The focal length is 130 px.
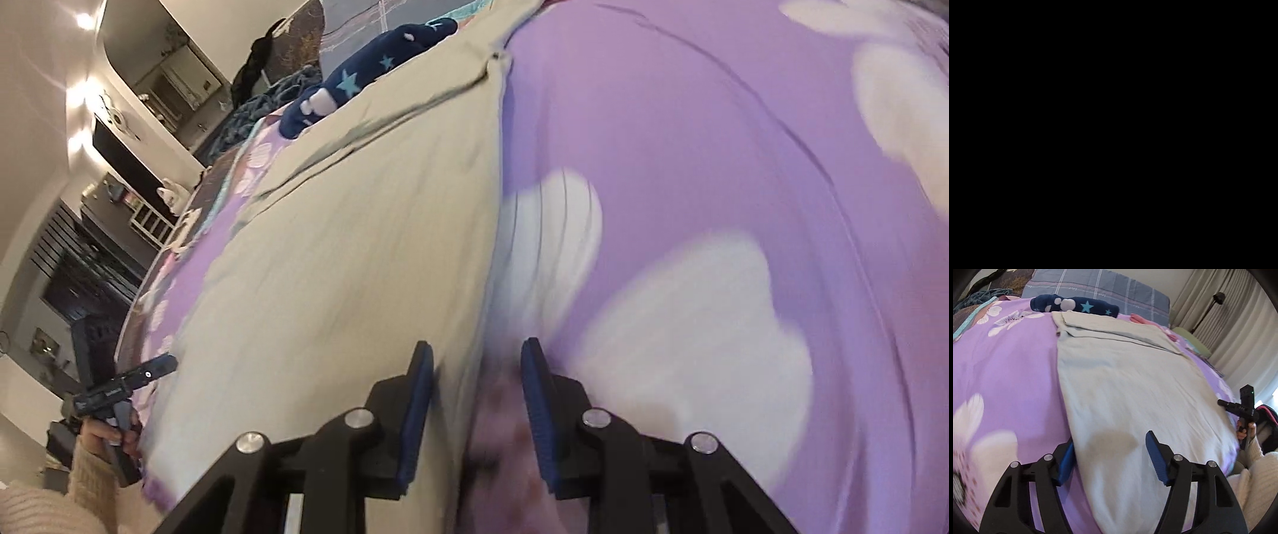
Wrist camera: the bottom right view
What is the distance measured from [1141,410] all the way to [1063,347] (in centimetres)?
15.7

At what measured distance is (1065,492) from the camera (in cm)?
7.8

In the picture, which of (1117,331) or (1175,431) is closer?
(1175,431)

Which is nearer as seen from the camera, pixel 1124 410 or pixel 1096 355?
pixel 1124 410

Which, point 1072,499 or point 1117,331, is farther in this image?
point 1117,331

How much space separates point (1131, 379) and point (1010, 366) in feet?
0.633

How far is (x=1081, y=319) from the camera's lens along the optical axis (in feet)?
0.978

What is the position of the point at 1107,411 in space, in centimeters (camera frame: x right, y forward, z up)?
(-0.7, 14.0, -1.2)

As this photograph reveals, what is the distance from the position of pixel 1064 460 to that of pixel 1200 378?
0.424 meters

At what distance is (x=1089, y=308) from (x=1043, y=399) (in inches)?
18.39

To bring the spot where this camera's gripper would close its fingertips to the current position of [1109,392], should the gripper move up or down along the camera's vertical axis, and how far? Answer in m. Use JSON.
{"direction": "up", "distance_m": 0.046}

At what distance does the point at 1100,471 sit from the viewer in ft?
0.315

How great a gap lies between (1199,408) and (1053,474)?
0.268 m

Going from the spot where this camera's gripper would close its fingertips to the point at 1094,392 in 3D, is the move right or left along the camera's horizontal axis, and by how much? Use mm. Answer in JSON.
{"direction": "left", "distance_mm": 25}

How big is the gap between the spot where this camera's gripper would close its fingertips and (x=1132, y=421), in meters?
0.027

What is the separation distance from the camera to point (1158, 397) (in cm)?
18.8

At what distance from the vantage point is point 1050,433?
108mm

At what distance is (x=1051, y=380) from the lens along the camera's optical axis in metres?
0.145

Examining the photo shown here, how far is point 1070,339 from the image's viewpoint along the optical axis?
204mm

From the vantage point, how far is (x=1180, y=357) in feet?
1.216

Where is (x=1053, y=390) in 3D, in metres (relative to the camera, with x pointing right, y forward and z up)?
(-0.073, 0.138, 0.013)

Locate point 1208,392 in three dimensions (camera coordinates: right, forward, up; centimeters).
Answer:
(28.8, 30.1, 2.7)

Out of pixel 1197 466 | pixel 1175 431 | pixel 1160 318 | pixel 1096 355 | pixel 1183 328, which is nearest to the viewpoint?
pixel 1197 466

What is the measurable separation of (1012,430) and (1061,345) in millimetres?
153

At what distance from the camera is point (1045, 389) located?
5.32 inches

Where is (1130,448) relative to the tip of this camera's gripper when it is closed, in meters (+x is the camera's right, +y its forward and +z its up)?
(0.017, -0.013, -0.012)

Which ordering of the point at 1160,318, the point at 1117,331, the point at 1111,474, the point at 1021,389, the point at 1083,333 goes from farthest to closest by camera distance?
1. the point at 1160,318
2. the point at 1117,331
3. the point at 1083,333
4. the point at 1021,389
5. the point at 1111,474
